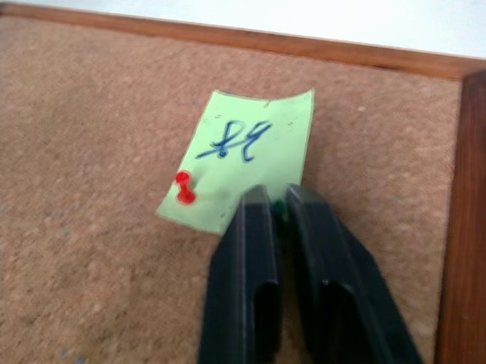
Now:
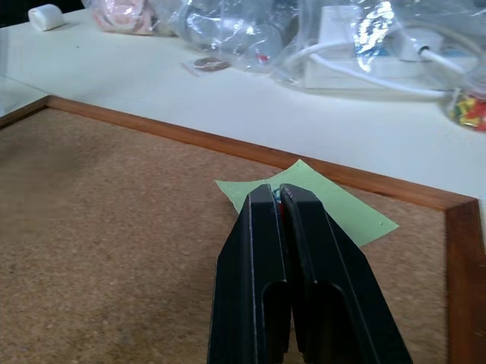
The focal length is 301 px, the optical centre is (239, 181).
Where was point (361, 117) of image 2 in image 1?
out of view
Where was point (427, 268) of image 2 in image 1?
[431, 143]
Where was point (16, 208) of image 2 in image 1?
out of view
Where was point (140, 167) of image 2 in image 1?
[98, 65]
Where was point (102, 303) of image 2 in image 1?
[45, 202]
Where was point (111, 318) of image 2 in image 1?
[54, 216]
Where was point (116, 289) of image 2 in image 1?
[61, 187]
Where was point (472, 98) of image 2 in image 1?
out of view
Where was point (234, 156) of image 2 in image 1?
[206, 43]
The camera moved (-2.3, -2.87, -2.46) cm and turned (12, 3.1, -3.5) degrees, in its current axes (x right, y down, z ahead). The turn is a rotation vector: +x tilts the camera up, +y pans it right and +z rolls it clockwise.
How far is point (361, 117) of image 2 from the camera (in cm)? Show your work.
Match in image 1: out of view, so can't triangulate
Estimated depth ≈ 27.3 cm
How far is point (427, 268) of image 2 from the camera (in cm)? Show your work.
Match in image 1: (431, 143)
Lens distortion: small
Without the rotation = (431, 143) rotated by (-12, -3.1, 3.5) degrees = (409, 217)
Parallax in y = 217 - 268 = -51 px
Pixels from centre = 217 - 181 = 36 px
Depth = (focal length × move down - pixels from centre × move ahead) / parallax = (301 × (-2.87) - 36 × (-2.46)) / (-51) = (-863.87 - (-88.56)) / (-51) = -775.31 / (-51) = 15.2 cm
